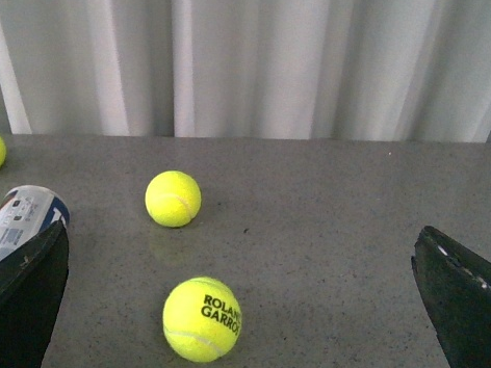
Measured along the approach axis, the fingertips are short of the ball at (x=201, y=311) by 5.8 in.
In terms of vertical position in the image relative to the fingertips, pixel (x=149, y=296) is further down.
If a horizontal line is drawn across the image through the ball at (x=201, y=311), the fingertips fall above it.
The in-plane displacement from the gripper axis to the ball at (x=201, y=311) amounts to 0.3 in left and 8.6 in down.
